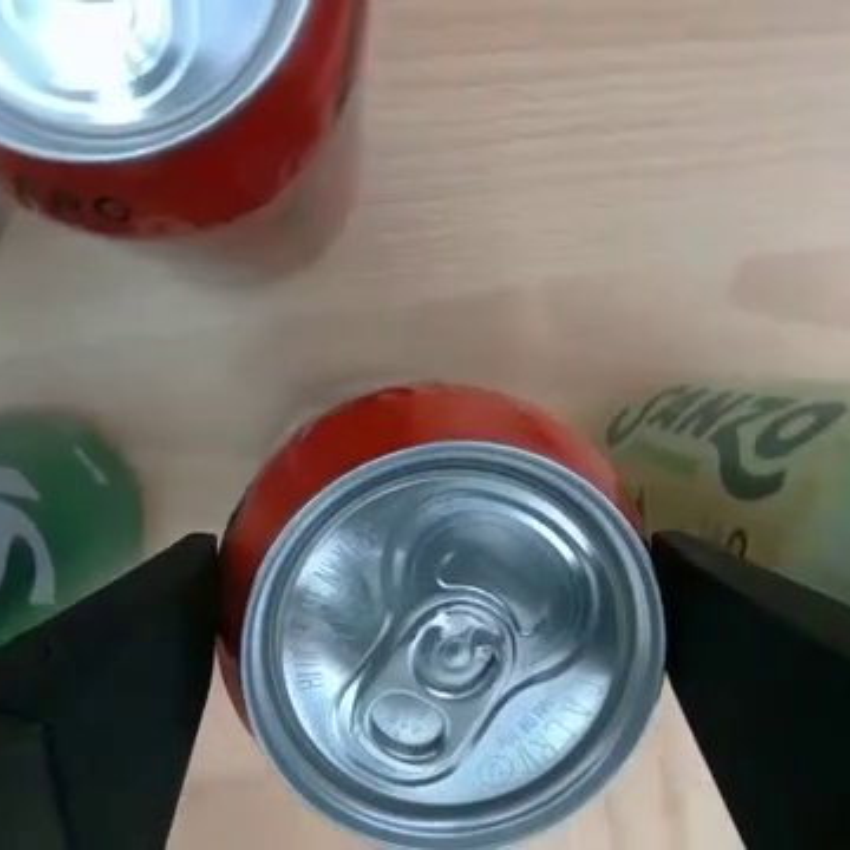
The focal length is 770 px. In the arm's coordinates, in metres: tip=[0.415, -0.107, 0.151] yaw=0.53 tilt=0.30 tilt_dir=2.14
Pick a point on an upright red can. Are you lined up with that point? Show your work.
Upright red can: at (435, 626)
Where the gripper would land: (446, 561)
Error right in the image ≈ -0.003 m
Error up in the image ≈ -0.004 m
Image right, in the arm's axes = (cos(yaw), sin(yaw)) = (cos(0.53), sin(0.53)) = (0.863, 0.506)
Image up, in the arm's axes = (-sin(yaw), cos(yaw)) = (-0.506, 0.863)
Move = error right × image right + error up × image up = -0.003 × (0.863, 0.506) + (-0.004) × (-0.506, 0.863) = (-0.001, -0.005) m
New position = tip + move = (0.415, -0.107) + (-0.001, -0.005) = (0.414, -0.112) m
Distance to move = √((-0.001)² + (-0.005)²) = 0.005 m
Lined up (within 0.02 m)? 0.005 < 0.02, so yes
